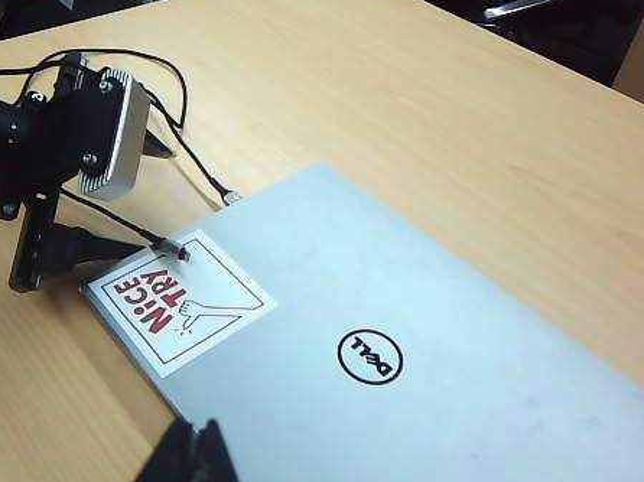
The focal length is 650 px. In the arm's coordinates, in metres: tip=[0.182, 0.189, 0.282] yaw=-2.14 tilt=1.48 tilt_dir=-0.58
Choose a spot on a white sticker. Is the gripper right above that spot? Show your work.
White sticker: pixel (175, 306)
Where the gripper would land: below the picture
Gap right in the picture: about -0.026 m
Gap up in the picture: about 0.237 m
Picture right, in the arm's axes = (cos(yaw), sin(yaw)) = (cos(-2.14), sin(-2.14)) = (-0.539, -0.842)
Picture up, in the arm's axes = (-sin(yaw), cos(yaw)) = (0.842, -0.539)
Move = gap right * picture right + gap up * picture up = -0.026 * (-0.539, -0.842) + 0.237 * (0.842, -0.539) = (0.214, -0.106) m
Goal = tip + move = (0.182, 0.189) + (0.214, -0.106) = (0.396, 0.083) m
Distance to move = sqrt(0.214^2 + (-0.106)^2) = 0.239 m
Lined up (within 0.02 m)? 0.239 >= 0.02, so no
